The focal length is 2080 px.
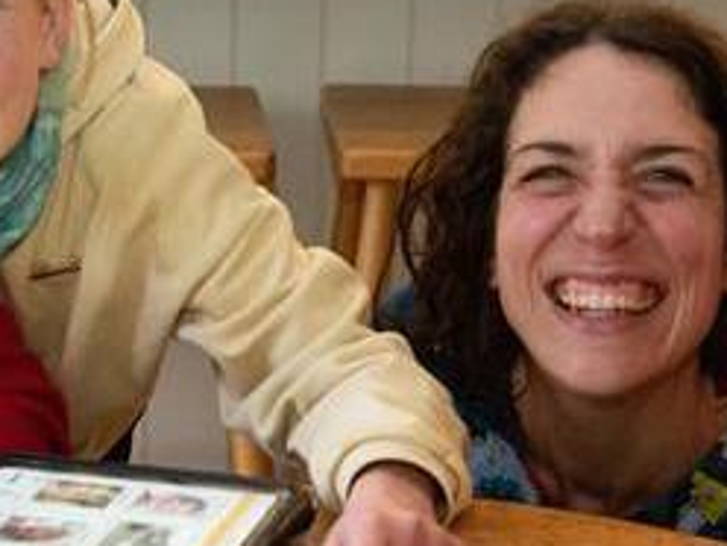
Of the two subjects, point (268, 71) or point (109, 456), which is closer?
point (109, 456)

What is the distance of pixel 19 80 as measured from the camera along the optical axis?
4.80ft

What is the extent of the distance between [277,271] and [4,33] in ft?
0.89

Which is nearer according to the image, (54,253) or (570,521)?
(570,521)

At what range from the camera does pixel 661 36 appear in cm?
165

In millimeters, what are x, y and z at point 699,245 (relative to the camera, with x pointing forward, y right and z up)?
(1597, 259, 21)

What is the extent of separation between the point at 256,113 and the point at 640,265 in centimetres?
120

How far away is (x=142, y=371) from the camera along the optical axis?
163cm

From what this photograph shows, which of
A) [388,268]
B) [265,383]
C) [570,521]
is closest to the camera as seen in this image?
[570,521]

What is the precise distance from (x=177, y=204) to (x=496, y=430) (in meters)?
0.32

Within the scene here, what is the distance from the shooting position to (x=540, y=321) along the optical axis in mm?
1612

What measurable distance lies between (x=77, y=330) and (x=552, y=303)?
1.20 ft

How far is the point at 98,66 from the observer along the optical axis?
1602 millimetres

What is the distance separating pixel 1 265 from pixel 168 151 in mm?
155

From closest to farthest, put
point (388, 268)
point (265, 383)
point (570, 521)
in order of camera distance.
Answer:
1. point (570, 521)
2. point (265, 383)
3. point (388, 268)

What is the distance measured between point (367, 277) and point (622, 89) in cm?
103

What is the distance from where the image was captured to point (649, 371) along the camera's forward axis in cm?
160

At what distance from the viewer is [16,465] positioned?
4.20ft

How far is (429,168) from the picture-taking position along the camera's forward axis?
1.77 metres

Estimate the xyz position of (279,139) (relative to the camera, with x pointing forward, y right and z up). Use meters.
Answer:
(2.96, -0.12, 0.19)

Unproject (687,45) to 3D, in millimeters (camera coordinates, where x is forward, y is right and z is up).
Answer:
(1644, 256, 179)

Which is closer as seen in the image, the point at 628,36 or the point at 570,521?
the point at 570,521

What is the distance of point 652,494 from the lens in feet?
5.64
